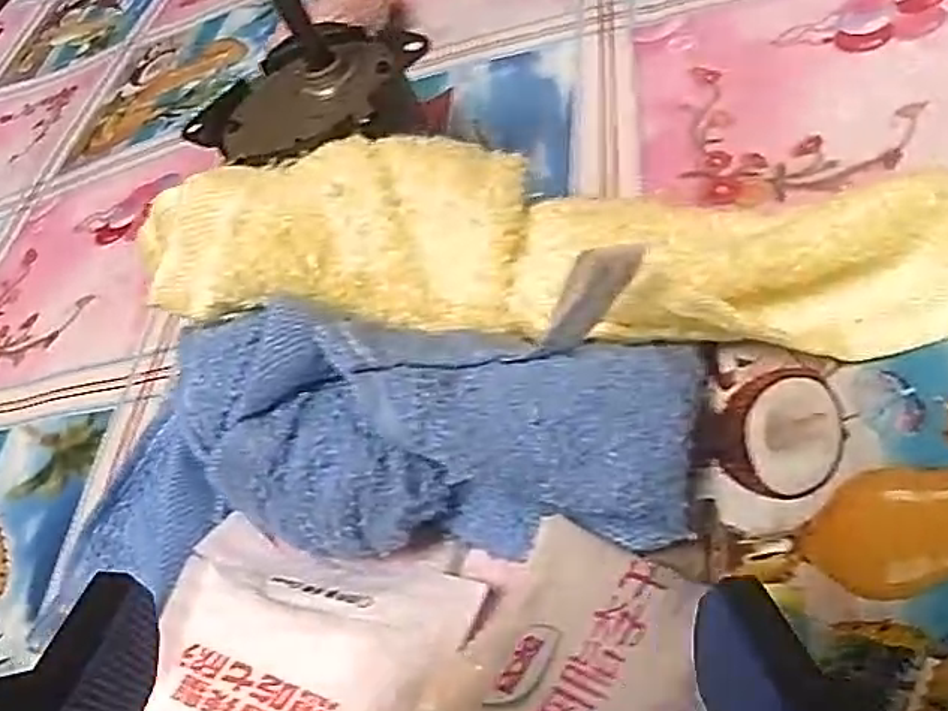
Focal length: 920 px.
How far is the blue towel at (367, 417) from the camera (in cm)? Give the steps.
Physical span ≈ 5.1 cm
Opposite edges: (358, 325), (382, 555)
Apparent span = √((382 − 358)² + (555 − 325)²) = 231 px
Depth = focal length × physical span ÷ apparent span = 920 × 5.1 ÷ 231 = 20.3 cm
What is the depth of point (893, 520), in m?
0.165
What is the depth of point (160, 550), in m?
0.226
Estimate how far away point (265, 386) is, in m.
0.192
